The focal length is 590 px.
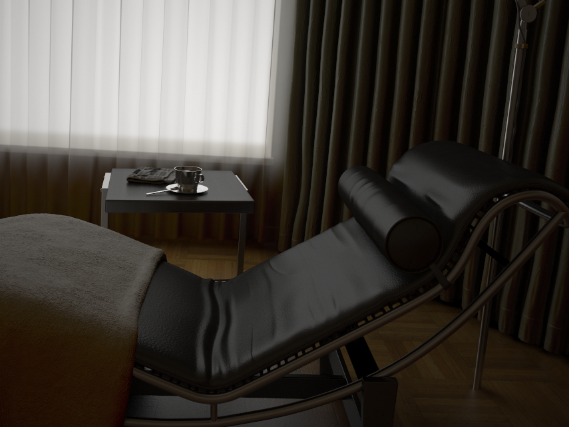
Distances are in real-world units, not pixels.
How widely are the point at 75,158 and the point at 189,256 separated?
0.76 metres

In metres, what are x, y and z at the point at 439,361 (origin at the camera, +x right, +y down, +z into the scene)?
(0.54, 0.51, 2.14)

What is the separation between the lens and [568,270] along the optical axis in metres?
2.15

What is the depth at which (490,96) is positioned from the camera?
228 centimetres

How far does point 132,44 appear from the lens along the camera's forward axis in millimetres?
2831

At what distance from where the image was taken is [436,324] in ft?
7.99

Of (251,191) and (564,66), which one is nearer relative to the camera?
(564,66)

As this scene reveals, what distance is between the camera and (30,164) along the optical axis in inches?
115

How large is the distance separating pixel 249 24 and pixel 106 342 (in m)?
2.03

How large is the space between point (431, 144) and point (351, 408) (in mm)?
760

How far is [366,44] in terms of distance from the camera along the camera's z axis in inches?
99.5

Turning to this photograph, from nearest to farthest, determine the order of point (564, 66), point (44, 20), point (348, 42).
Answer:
point (564, 66)
point (348, 42)
point (44, 20)

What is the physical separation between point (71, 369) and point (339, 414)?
853 mm

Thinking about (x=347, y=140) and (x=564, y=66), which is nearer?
(x=564, y=66)

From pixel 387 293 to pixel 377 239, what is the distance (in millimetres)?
118

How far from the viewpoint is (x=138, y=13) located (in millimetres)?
2803

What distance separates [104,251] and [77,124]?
1.50 metres

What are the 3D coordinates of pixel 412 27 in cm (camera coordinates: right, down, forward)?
(54, -78, 242)

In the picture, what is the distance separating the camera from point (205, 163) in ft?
9.82

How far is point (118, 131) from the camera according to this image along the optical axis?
2.92 m

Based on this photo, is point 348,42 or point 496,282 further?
point 348,42

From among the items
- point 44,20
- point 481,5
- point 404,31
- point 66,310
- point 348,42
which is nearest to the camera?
point 66,310

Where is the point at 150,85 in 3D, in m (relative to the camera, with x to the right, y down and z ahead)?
(-0.68, -0.64, 2.90)
